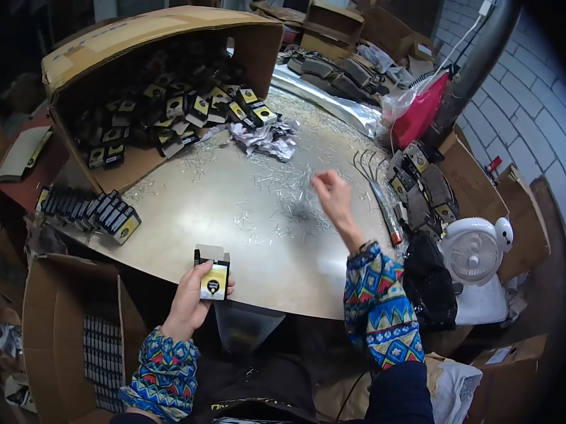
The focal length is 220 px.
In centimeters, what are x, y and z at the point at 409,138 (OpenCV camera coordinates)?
(44.5, -25.3, 63.3)

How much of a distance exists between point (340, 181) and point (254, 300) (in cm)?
28.1

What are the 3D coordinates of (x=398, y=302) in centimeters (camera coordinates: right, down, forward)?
(19.6, 14.8, 30.4)

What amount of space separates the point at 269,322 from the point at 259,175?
350mm

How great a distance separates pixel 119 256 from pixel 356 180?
659 millimetres

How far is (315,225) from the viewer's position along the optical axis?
1.689ft

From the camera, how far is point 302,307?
41.3cm

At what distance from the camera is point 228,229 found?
1.479 feet

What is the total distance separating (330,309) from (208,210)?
344mm

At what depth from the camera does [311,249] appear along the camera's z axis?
48.2 cm

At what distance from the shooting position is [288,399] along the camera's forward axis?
0.405 metres

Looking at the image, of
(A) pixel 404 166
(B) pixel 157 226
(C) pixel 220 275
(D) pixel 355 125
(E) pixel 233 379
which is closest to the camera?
(C) pixel 220 275

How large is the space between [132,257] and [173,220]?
0.123 m

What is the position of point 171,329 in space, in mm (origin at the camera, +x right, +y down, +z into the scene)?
(-172, 186, 271)

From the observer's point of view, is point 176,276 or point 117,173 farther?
point 117,173

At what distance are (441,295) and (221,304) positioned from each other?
21.10 inches

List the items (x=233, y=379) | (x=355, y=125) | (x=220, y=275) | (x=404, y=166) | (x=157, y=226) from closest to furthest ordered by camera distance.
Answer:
(x=220, y=275) < (x=157, y=226) < (x=233, y=379) < (x=404, y=166) < (x=355, y=125)

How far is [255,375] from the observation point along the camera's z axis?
0.501m

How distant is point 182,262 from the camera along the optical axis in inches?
15.52

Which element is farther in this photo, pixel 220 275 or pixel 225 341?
pixel 225 341

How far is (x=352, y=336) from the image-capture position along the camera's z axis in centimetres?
35.4

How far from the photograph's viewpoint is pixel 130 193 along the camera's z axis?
0.424 meters

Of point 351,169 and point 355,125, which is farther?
point 355,125
